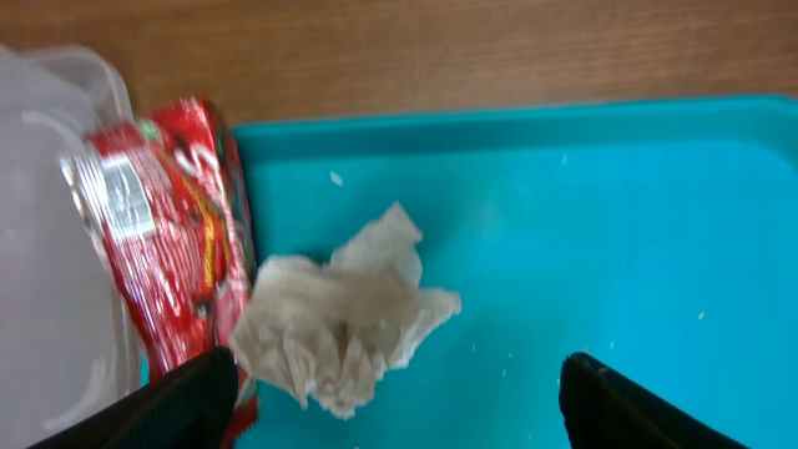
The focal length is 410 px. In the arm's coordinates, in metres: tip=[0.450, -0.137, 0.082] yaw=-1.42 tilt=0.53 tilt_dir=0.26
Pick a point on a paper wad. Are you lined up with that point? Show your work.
Paper wad: pixel (343, 317)
Where the gripper would land: (404, 333)
Offset right in the image: about -0.020 m
Offset up in the image: about 0.006 m
Image right, in the arm's axes = (cos(yaw), sin(yaw)) = (cos(-1.42), sin(-1.42)) = (0.150, -0.989)
Image up, in the arm's axes = (-sin(yaw), cos(yaw)) = (0.989, 0.150)
Move = offset right * image right + offset up * image up = -0.020 * (0.150, -0.989) + 0.006 * (0.989, 0.150) = (0.003, 0.021) m
Target = tip + move = (0.450, -0.137) + (0.003, 0.021) = (0.453, -0.116) m
Length of the move = sqrt(0.003^2 + 0.021^2) = 0.021 m
Lined up (within 0.02 m)? 0.021 >= 0.02, so no
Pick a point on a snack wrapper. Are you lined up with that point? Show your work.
Snack wrapper: pixel (175, 237)
Where the gripper would land: (404, 333)
Offset right in the image: about -0.092 m
Offset up in the image: about 0.033 m
Image right, in the arm's axes = (cos(yaw), sin(yaw)) = (cos(-1.42), sin(-1.42)) = (0.150, -0.989)
Image up, in the arm's axes = (-sin(yaw), cos(yaw)) = (0.989, 0.150)
Move = offset right * image right + offset up * image up = -0.092 * (0.150, -0.989) + 0.033 * (0.989, 0.150) = (0.019, 0.096) m
Target = tip + move = (0.450, -0.137) + (0.019, 0.096) = (0.469, -0.041) m
Length of the move = sqrt(0.019^2 + 0.096^2) = 0.098 m
Lined up (within 0.02 m)? 0.098 >= 0.02, so no
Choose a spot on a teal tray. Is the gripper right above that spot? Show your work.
Teal tray: pixel (599, 225)
Where the gripper would land: (404, 333)
Offset right in the image: about 0.082 m
Offset up in the image: about 0.040 m
Image right, in the arm's axes = (cos(yaw), sin(yaw)) = (cos(-1.42), sin(-1.42)) = (0.150, -0.989)
Image up, in the arm's axes = (-sin(yaw), cos(yaw)) = (0.989, 0.150)
Move = offset right * image right + offset up * image up = 0.082 * (0.150, -0.989) + 0.040 * (0.989, 0.150) = (0.052, -0.075) m
Target = tip + move = (0.450, -0.137) + (0.052, -0.075) = (0.502, -0.212) m
Length of the move = sqrt(0.052^2 + (-0.075)^2) = 0.091 m
Lined up (within 0.02 m)? 0.091 >= 0.02, so no
